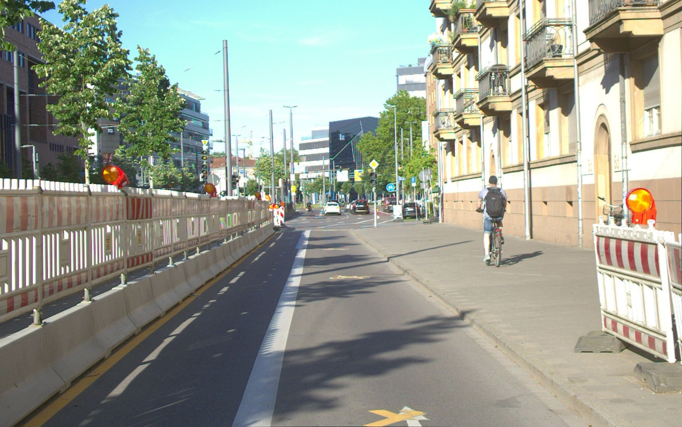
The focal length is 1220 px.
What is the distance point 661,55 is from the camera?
950 inches

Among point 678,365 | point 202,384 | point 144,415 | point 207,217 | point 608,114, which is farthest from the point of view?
point 608,114

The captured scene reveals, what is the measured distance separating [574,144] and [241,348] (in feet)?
72.9

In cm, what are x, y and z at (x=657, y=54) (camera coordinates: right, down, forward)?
(634, -304, 2420)

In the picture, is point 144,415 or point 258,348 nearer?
point 144,415

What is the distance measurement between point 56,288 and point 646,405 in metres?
4.66

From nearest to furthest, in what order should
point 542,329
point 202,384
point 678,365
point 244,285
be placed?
point 678,365 → point 202,384 → point 542,329 → point 244,285

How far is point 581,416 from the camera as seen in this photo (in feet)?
27.3

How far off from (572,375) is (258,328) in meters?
4.84

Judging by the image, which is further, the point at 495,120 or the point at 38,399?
the point at 495,120

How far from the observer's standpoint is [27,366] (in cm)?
845

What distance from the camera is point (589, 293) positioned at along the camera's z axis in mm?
16560

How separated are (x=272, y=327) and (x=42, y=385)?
5.13m

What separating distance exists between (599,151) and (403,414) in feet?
71.7

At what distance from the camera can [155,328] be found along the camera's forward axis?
13528mm

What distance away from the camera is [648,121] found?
24.6m

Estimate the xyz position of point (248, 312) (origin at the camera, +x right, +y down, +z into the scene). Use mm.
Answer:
(-1151, 1311, 15525)

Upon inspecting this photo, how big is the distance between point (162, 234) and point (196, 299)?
5.47 feet

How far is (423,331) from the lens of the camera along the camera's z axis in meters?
13.4

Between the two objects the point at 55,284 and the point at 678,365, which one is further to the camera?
the point at 55,284

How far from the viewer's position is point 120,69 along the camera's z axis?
26969mm

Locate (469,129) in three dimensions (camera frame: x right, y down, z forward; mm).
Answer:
(6220, -3767, 57775)

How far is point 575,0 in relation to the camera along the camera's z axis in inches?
1277
